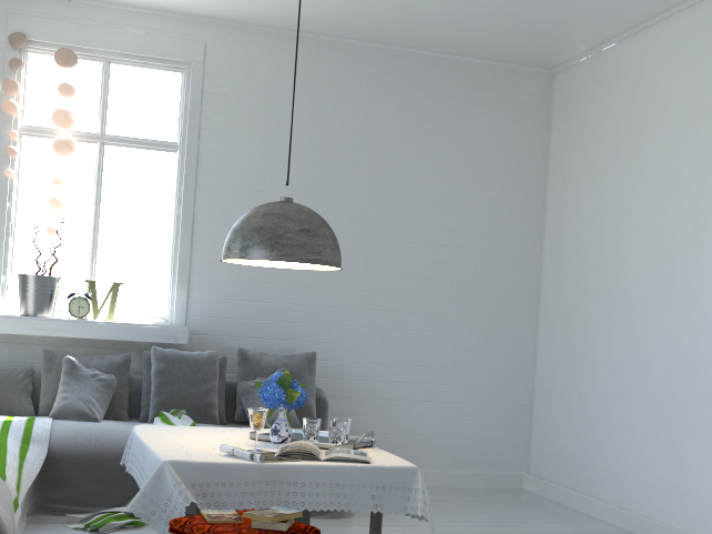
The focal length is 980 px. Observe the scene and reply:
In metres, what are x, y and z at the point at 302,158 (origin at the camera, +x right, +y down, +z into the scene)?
(-0.44, -0.89, 8.10)

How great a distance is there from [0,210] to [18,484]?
2969 millimetres

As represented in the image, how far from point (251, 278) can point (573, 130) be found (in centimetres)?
296

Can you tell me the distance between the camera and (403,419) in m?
8.25

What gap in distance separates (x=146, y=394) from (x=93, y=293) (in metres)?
0.91

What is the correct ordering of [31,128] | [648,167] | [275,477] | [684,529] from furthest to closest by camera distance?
[31,128] > [648,167] > [684,529] > [275,477]

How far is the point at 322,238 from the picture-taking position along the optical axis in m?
4.62

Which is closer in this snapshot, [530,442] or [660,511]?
[660,511]

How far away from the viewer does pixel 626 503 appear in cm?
699

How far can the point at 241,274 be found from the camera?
312 inches

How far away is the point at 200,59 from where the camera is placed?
7.89 metres

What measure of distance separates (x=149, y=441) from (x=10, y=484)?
805 mm

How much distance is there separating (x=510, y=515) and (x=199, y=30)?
447 centimetres

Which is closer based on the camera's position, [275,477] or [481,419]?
[275,477]

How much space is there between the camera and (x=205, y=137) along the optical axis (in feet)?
25.9

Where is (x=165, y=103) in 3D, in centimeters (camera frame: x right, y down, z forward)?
(-151, -129, 789)

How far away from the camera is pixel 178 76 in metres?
7.92

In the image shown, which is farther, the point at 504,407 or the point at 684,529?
the point at 504,407

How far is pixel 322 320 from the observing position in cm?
809

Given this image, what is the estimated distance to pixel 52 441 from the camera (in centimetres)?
623

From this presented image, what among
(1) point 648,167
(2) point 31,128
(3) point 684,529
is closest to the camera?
(3) point 684,529

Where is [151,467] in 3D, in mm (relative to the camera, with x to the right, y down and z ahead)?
(-888, 871, 4235)

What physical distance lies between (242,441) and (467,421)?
12.9 ft
